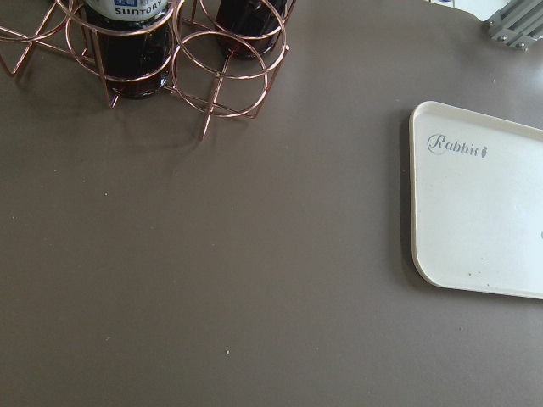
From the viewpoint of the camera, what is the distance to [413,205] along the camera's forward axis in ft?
1.411

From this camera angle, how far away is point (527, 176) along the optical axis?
50.1cm

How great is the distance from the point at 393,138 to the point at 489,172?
0.134 meters

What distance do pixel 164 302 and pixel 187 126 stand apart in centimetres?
17.0

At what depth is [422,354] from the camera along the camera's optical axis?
1.305ft

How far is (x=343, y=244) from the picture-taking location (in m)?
0.405

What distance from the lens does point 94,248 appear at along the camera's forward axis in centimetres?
33.9

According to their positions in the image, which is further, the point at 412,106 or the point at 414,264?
the point at 412,106

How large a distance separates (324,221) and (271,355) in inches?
5.51

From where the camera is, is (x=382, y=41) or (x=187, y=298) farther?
(x=382, y=41)

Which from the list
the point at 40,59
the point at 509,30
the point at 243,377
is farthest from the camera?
the point at 509,30

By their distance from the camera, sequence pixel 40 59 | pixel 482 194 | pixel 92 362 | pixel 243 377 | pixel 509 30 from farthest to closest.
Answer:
pixel 509 30 → pixel 482 194 → pixel 40 59 → pixel 243 377 → pixel 92 362

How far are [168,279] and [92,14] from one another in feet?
0.710

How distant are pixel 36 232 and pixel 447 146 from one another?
445 millimetres

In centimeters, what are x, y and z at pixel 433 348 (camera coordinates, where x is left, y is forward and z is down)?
(-16.5, 40.3, 14.5)

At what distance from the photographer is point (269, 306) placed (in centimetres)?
36.7

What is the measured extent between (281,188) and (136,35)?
19.2 cm

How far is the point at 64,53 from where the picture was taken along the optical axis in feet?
1.232

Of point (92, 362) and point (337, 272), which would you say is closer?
point (92, 362)

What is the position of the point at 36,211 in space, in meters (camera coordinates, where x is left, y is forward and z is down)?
(0.200, 0.334, 0.005)

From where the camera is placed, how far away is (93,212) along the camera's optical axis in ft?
1.136

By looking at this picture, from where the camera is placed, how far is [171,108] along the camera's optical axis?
392mm

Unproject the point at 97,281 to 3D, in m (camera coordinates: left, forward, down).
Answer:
(0.147, 0.332, 0.064)
